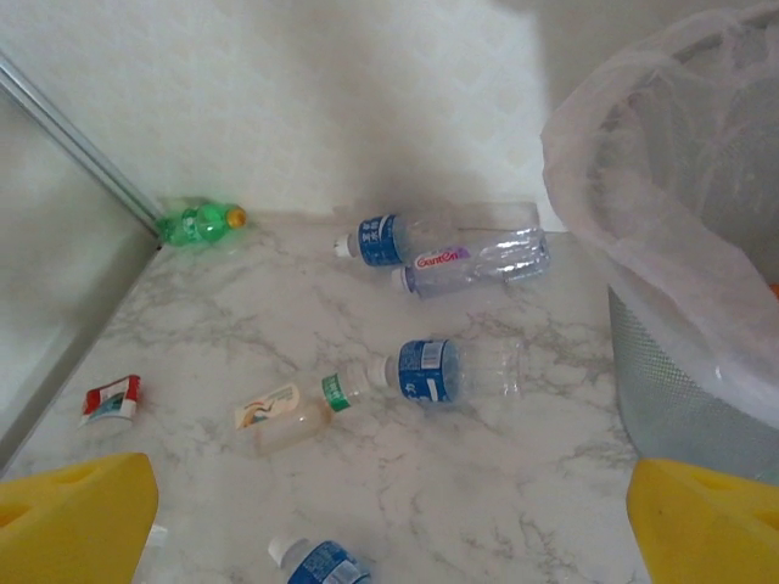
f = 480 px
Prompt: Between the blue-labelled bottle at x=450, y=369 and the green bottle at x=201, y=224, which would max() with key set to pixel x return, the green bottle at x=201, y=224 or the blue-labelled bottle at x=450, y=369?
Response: the blue-labelled bottle

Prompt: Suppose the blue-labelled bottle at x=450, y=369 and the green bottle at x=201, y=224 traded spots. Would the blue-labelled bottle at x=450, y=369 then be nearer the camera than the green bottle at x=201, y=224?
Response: no

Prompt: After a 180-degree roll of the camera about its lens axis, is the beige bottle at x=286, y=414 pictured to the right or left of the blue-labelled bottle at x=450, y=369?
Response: right

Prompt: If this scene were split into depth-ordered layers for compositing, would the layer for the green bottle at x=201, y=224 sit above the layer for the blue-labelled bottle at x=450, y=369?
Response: no

